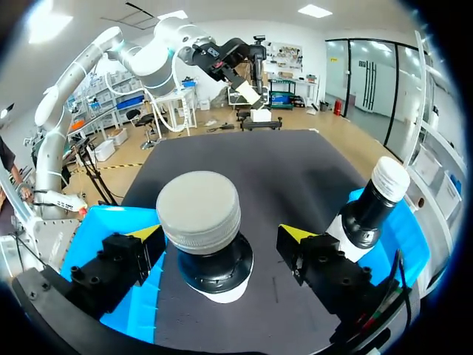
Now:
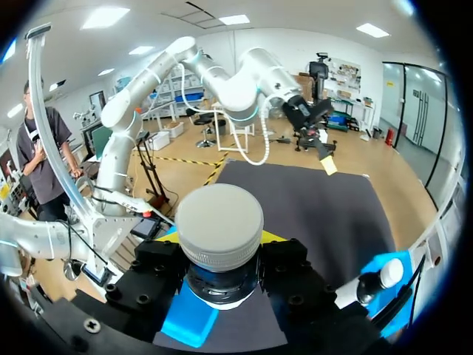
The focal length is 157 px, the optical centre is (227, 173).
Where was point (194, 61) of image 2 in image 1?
[118, 48]
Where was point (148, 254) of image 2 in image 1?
on the gripper
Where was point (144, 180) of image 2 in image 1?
[94, 192]
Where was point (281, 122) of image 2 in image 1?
[224, 111]
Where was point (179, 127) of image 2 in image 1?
[122, 133]
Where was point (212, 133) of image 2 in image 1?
[155, 133]
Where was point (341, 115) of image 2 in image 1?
[284, 95]
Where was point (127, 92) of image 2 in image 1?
[56, 88]
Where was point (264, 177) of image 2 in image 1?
[195, 147]
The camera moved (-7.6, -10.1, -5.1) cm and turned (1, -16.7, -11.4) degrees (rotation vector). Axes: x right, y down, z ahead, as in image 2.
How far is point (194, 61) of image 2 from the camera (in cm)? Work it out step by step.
Same point in image 1: (118, 48)
Lens distortion: too large to triangulate
Depth ≈ 48.9 cm
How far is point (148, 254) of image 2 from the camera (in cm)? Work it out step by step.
Same point in image 1: it moves with the camera, so can't triangulate
Depth ≈ 6.8 cm
